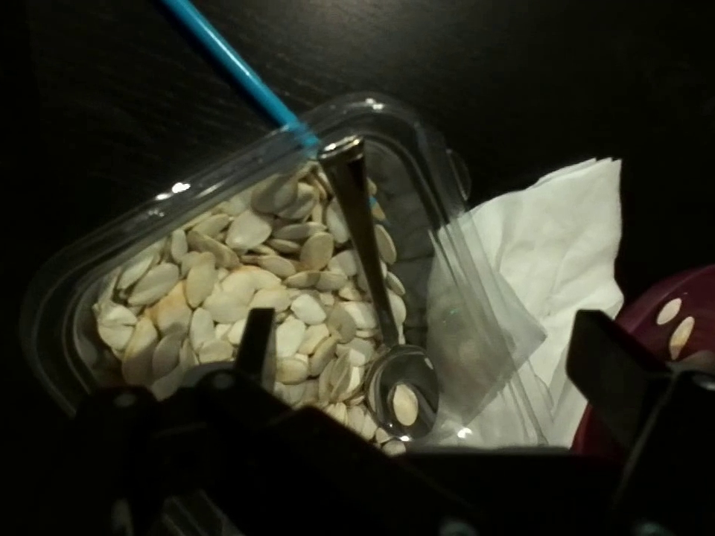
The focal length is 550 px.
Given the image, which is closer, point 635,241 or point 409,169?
point 409,169

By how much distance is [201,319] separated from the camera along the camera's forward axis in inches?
7.47

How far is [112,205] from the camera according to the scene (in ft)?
0.66

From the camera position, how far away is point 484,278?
21.8 cm

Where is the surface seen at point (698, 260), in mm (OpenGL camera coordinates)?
(200, 5, -337)

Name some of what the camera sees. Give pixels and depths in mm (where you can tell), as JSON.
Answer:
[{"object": "clear plastic rectangular tray", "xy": [164, 196]}, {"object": "silver metal spoon", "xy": [369, 254], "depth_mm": 191}]

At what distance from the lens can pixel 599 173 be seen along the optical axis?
28.0 centimetres

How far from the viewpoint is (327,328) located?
230mm

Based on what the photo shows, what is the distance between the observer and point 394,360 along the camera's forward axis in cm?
24.5

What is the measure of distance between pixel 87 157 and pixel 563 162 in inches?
8.58

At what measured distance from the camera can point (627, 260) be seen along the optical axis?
31.5cm

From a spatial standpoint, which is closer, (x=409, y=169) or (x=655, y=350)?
(x=409, y=169)

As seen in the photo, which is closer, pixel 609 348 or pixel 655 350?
pixel 609 348

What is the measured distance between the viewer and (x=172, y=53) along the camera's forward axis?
197 millimetres

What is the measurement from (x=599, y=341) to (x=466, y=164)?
0.13 metres

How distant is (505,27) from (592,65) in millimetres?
53

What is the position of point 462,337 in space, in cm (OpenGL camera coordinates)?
(4.6, -3.1, -24.3)

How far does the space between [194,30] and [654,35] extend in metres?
0.22
